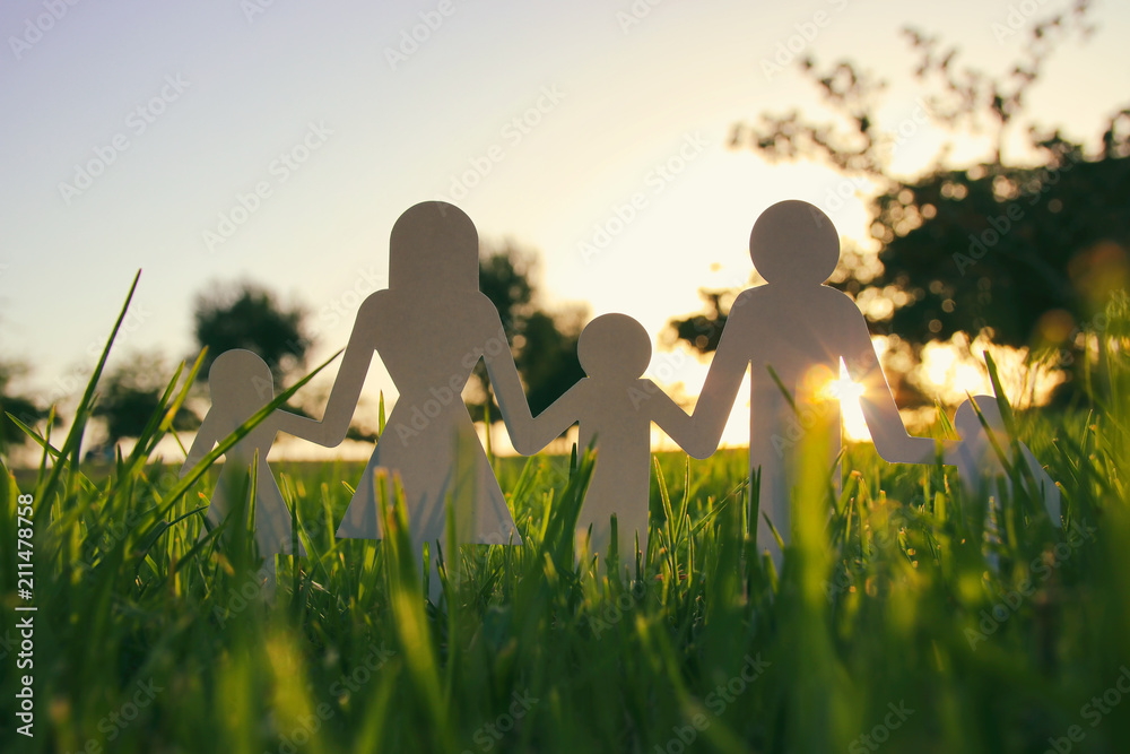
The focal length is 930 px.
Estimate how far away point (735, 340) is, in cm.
27.3
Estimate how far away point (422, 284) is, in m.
0.279
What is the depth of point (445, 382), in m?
0.277
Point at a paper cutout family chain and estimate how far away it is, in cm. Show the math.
Position in the image: (602, 404)
Edge pixels: (202, 424), (989, 397)
Apparent span = sqrt((989 - 202)^2 + (424 - 397)^2) = 787 px
Real span ≈ 23.1 cm
Depth = focal length * real span / apparent span = 930 * 23.1 / 787 = 27.3 cm
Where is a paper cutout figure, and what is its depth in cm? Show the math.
Position in the image: (426, 381)
Edge pixels: (429, 201), (433, 598)
Apparent span = sqrt((433 - 429)^2 + (598 - 201)^2) = 397 px
Real span ≈ 11.8 cm
Depth = focal length * real span / apparent span = 930 * 11.8 / 397 = 27.6 cm
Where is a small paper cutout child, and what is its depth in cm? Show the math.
Position in the image: (613, 432)
Edge pixels: (613, 314), (622, 561)
Apparent span = sqrt((622 - 613)^2 + (561 - 314)^2) = 247 px
Real span ≈ 7.0 cm
Depth = focal length * real span / apparent span = 930 * 7.0 / 247 = 26.4 cm
